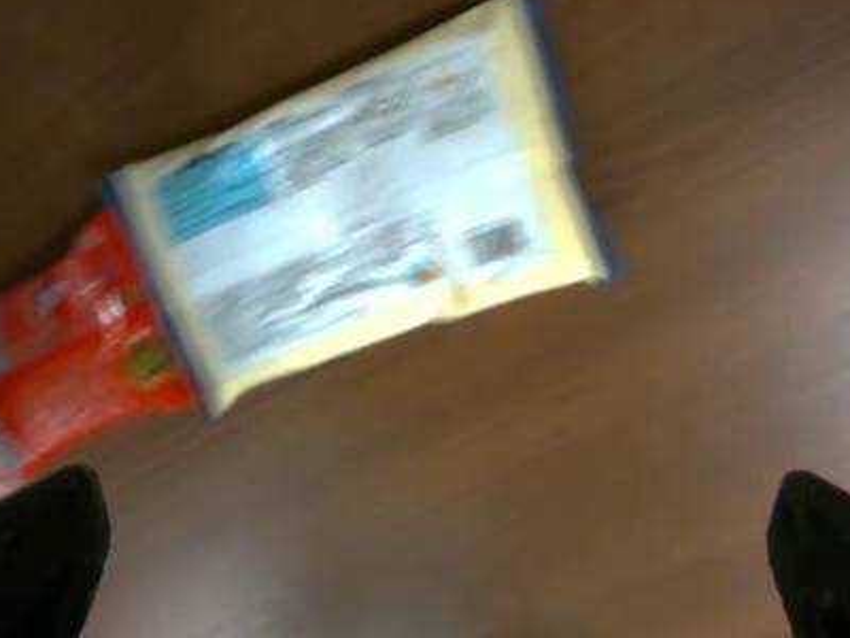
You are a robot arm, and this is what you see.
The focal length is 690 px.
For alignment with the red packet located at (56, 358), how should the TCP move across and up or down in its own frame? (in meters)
0.205 meters to the left, 0.133 meters down
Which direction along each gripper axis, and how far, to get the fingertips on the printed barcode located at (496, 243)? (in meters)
0.026 meters to the right, 0.055 meters down, 0.215 meters forward
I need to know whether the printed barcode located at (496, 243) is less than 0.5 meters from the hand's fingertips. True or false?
true
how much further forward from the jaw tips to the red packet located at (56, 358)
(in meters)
about 0.238 meters
